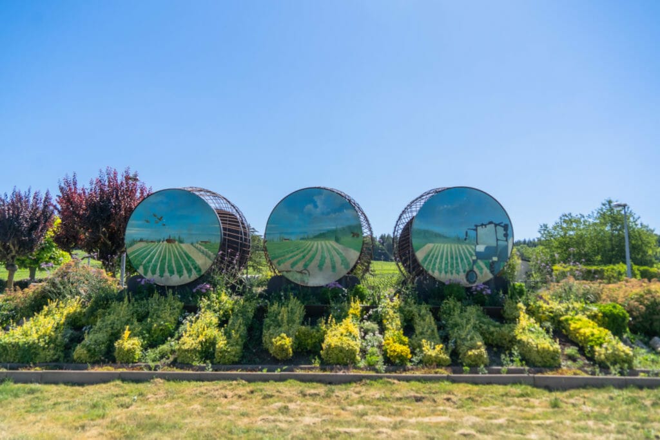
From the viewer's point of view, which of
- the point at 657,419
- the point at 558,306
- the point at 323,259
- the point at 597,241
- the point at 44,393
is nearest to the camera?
the point at 657,419

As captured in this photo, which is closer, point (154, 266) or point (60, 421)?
point (60, 421)

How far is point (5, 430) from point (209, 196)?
7.41m

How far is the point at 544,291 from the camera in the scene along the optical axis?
949 centimetres

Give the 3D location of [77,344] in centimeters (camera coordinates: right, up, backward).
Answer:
(-497, -244, -748)

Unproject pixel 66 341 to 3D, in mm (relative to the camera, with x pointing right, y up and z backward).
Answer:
(-5082, -2333, -7336)

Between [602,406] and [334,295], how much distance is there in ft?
18.3

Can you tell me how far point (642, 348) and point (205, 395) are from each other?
26.7 feet

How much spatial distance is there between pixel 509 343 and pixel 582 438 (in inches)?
115

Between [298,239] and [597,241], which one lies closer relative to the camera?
[298,239]

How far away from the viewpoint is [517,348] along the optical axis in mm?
6711

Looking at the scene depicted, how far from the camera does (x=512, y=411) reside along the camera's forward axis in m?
4.84

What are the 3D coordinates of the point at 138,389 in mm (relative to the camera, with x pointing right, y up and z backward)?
(-2874, -2541, -5711)

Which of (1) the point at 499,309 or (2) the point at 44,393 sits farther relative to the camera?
(1) the point at 499,309

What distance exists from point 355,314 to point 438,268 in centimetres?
294

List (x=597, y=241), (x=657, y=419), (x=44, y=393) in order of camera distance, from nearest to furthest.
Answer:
(x=657, y=419) → (x=44, y=393) → (x=597, y=241)

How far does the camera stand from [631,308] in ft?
27.1

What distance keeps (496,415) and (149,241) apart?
30.5 ft

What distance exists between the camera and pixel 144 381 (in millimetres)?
6078

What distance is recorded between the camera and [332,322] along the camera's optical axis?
7816mm

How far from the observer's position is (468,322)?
762 centimetres

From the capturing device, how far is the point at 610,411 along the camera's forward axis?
15.8ft

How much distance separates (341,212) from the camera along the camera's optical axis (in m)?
10.0
